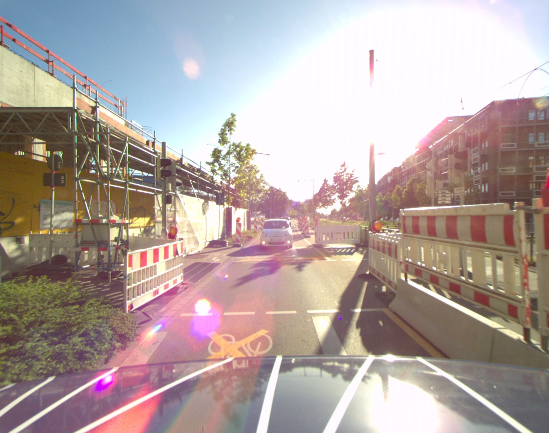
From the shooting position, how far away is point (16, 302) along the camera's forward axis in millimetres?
3755

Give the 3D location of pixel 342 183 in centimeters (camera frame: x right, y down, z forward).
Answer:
(567, -272, 2244)

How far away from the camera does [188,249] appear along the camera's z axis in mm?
11141

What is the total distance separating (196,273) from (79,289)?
287 cm

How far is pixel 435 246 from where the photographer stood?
3.14 m

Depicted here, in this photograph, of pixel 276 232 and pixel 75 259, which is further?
pixel 276 232

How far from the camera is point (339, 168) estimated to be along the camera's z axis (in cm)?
2300

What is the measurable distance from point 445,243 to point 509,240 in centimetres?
77

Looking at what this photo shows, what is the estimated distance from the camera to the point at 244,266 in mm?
9356

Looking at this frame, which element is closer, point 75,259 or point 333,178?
point 75,259

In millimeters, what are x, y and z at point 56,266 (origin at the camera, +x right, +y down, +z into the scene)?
(-5353, 1221, 6804)

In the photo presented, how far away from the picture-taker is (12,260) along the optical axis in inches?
268

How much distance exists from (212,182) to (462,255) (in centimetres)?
1607

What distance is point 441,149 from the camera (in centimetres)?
6423

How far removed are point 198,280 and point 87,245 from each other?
2728 mm

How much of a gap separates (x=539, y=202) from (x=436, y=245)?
59585 mm

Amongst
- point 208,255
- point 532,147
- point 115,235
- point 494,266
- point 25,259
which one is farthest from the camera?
point 532,147

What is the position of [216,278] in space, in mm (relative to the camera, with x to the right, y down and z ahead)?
(-1612, 1767, 7700)

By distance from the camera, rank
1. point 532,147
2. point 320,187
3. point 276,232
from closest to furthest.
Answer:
point 276,232 → point 320,187 → point 532,147

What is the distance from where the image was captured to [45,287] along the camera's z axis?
632 cm

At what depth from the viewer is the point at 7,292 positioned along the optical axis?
4.00 m

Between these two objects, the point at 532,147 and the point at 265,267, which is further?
the point at 532,147

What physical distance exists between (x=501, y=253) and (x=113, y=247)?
7077 millimetres
